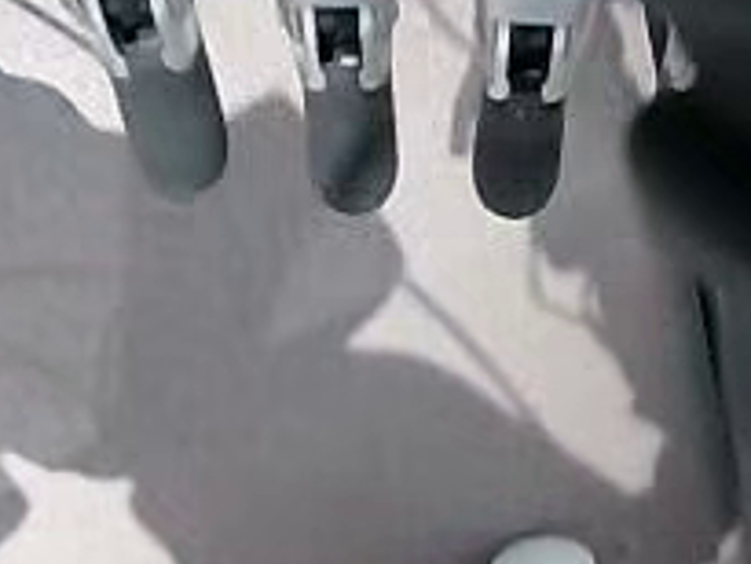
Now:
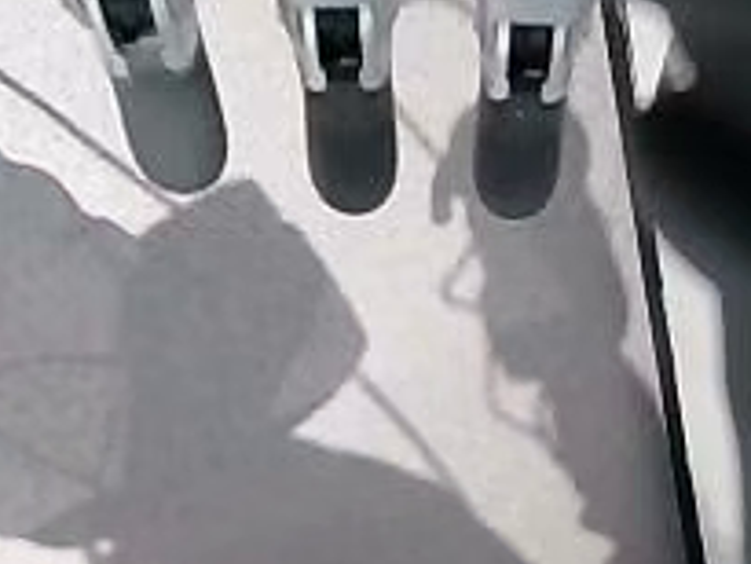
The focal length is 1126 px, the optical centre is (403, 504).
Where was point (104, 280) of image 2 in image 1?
[117, 198]
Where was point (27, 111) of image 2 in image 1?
[23, 21]
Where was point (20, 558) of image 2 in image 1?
[62, 489]
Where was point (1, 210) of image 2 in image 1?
[3, 127]
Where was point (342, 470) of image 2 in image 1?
[379, 379]
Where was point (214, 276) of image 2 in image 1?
[228, 184]
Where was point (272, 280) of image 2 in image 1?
[289, 185]
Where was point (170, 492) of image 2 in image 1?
[198, 414]
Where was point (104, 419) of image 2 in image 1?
[125, 341]
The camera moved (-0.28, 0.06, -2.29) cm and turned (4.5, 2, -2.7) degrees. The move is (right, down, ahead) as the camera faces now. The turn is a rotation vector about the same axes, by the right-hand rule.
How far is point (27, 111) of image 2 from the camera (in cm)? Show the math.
In image 1: (23, 21)
Lens distortion: too large to triangulate
Depth ≈ 68.5 cm
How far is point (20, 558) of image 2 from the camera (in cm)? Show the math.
In image 1: (62, 489)
Lens distortion: small
With the camera's turn undone = (62, 489) rotated by (-4.5, -2, 2.7) degrees = (17, 561)
Parallax in x = 17 - 20 = -3 px, too small to triangulate
Depth ≈ 78.8 cm
